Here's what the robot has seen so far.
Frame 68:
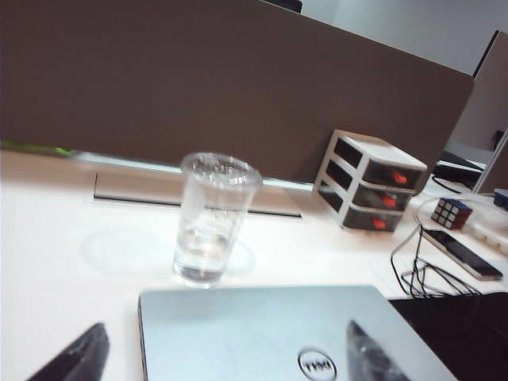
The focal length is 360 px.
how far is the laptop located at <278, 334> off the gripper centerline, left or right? 2.6 cm right
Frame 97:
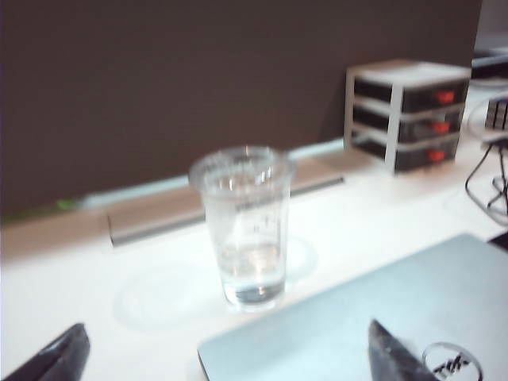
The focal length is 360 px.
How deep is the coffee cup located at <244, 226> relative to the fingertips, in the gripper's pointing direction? ~18.4 cm
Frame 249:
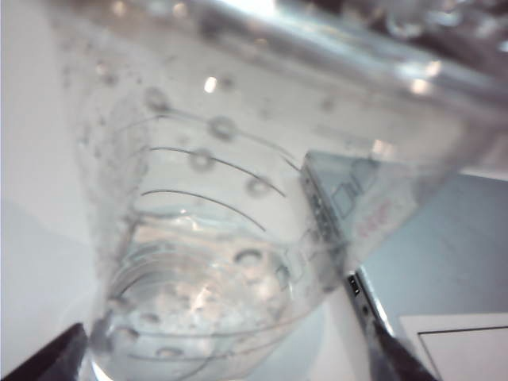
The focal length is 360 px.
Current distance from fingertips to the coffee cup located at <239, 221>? ~12.3 cm
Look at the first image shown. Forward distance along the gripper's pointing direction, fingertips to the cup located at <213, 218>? ~26.8 cm
